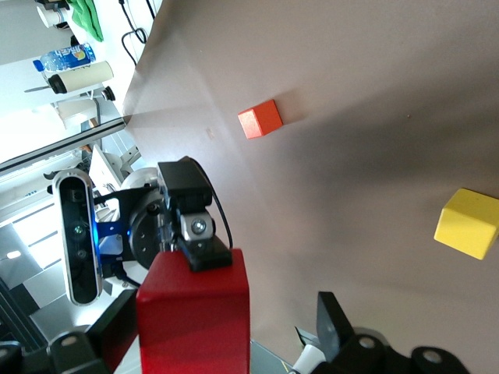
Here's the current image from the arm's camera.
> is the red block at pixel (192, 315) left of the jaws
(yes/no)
Yes.
